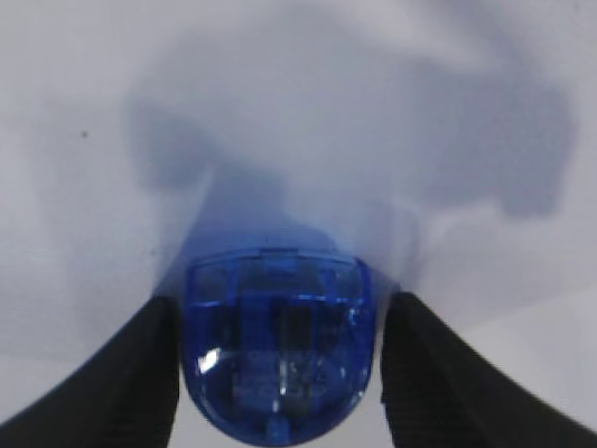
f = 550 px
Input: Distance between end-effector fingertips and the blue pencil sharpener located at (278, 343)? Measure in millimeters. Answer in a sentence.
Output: The Euclidean distance from the gripper fingertips to the blue pencil sharpener located at (278, 343) is 20 mm.
